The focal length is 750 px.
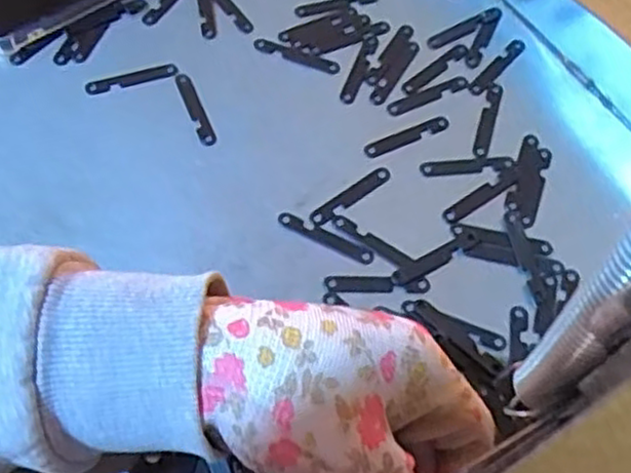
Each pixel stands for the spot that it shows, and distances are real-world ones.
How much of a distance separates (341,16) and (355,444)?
293 mm

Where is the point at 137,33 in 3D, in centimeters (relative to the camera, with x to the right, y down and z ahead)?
(-10.6, -11.9, 44.4)

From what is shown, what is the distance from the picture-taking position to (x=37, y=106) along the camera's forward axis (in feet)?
1.363

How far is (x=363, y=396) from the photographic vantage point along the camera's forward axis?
244 millimetres

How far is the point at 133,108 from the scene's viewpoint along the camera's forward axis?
0.419 metres

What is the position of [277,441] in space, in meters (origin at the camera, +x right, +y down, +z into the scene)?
(-0.013, 0.067, 0.238)

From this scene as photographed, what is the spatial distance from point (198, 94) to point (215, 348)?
217mm

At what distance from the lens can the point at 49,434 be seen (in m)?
0.252

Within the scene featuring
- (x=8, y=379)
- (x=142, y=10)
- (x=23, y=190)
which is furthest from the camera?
(x=142, y=10)

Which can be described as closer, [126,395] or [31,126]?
[126,395]

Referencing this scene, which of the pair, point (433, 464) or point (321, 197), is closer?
point (433, 464)

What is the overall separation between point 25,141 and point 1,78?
0.049 m

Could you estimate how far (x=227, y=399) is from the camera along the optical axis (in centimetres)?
24.2

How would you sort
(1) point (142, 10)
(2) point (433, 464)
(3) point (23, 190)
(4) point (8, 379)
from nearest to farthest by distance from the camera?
1. (4) point (8, 379)
2. (2) point (433, 464)
3. (3) point (23, 190)
4. (1) point (142, 10)

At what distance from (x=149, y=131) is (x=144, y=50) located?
2.18 inches

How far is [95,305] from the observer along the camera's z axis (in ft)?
0.818

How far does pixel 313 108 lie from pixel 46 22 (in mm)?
162

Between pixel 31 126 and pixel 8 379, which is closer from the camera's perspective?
pixel 8 379

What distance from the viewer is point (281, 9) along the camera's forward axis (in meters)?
0.453

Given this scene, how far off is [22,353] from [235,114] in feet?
0.711

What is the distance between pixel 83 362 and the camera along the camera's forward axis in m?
0.243

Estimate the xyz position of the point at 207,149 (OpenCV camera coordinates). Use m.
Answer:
(-0.059, -0.047, 0.404)

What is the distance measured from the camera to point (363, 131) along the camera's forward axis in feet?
1.357
